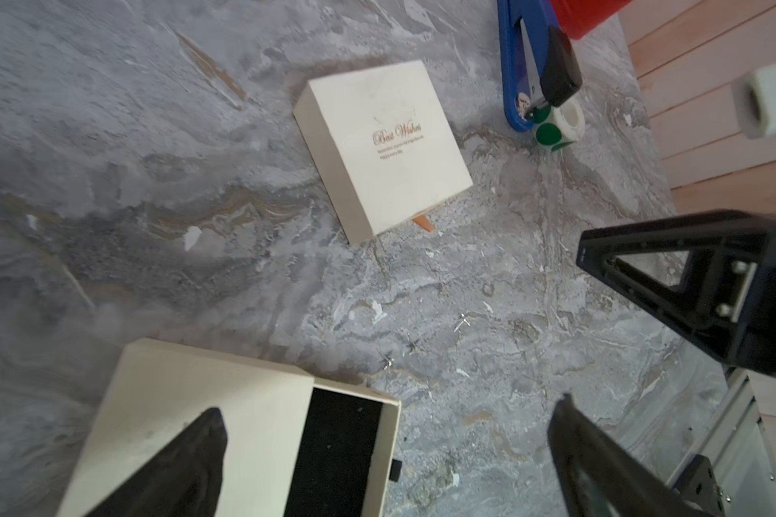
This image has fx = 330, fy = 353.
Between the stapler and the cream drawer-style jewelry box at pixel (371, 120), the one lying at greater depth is the stapler.
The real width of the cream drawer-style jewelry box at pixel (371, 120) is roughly 4 inches.
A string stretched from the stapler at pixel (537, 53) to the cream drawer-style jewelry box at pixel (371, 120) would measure 8 inches.
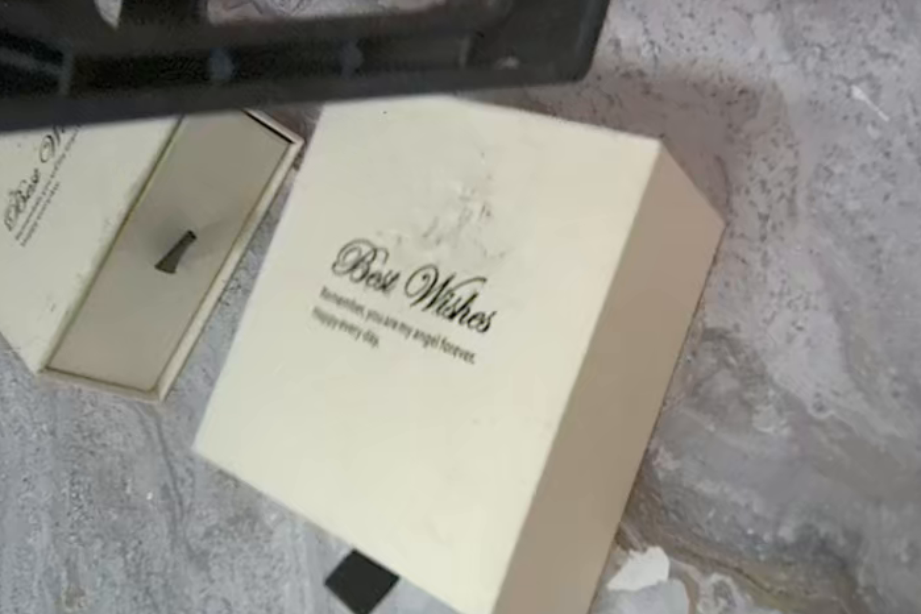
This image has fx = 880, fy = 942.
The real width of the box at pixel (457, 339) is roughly 3 inches.
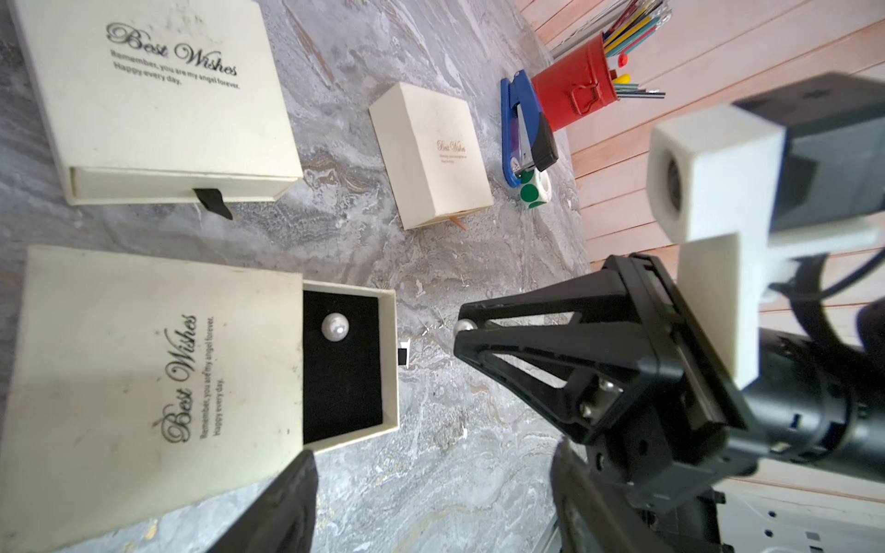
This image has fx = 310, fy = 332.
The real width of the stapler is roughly 2 inches.
